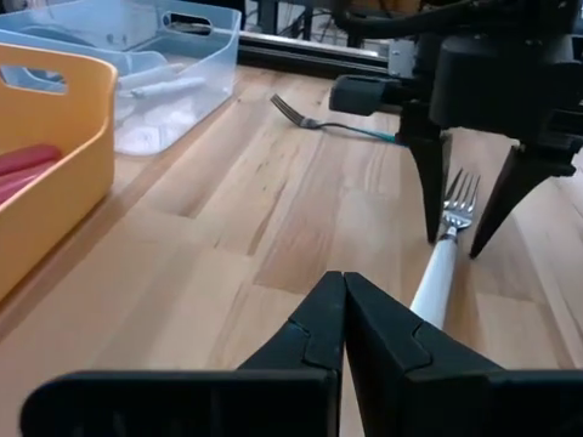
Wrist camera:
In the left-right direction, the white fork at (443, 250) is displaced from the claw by 74 mm to the right.
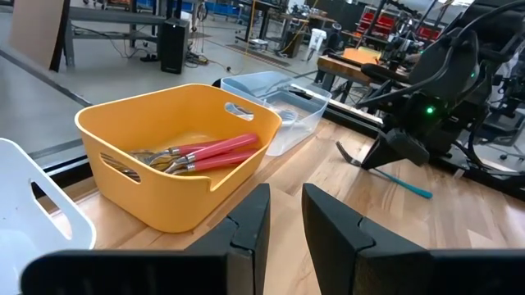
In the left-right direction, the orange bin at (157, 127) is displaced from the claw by 146 mm to the left.
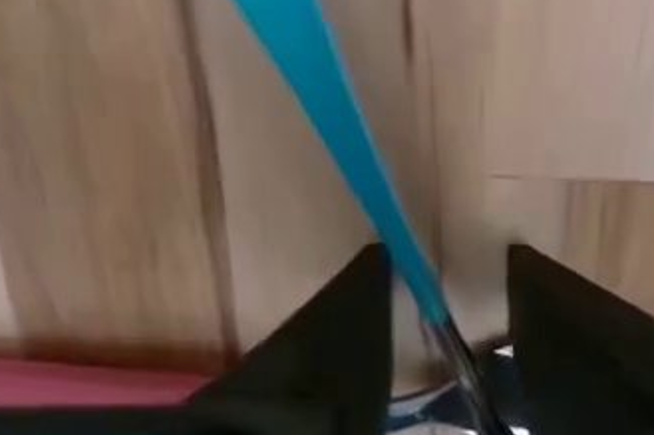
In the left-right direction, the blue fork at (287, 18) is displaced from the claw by 25 mm to the left.
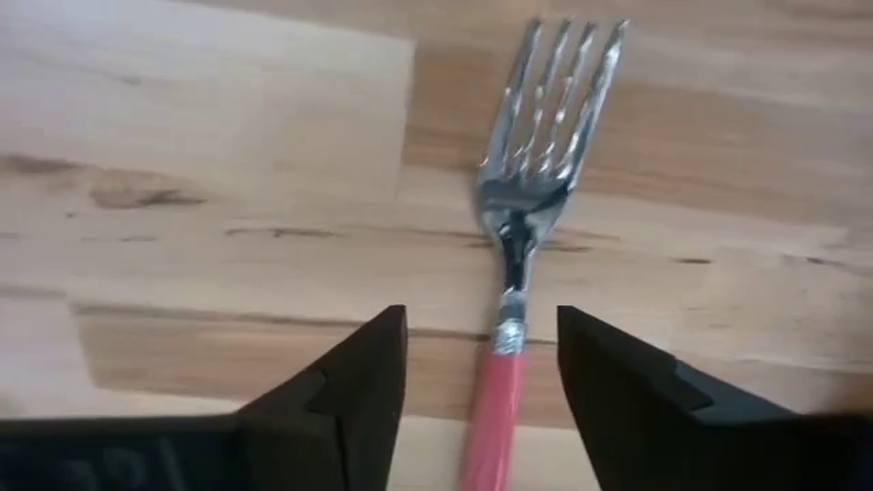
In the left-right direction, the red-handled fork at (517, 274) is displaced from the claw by 12 mm to the right.
